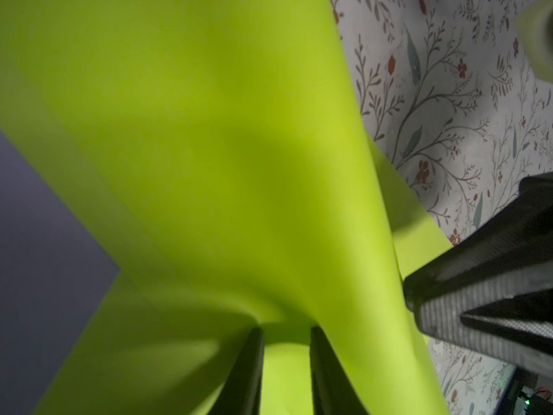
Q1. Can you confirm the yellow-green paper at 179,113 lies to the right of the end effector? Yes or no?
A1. No.

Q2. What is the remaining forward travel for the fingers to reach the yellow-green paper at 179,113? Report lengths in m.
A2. The remaining forward travel before the fingers are even with the yellow-green paper at 179,113 is 0.01 m.

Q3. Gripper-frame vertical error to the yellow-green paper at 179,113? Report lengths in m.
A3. The TCP, moving up or down in the tool frame to center on the yellow-green paper at 179,113, needs to go 0.08 m up.

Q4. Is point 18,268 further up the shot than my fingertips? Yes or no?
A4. Yes.

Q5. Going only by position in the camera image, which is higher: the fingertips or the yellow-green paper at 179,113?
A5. The yellow-green paper at 179,113 is higher in the camera image.

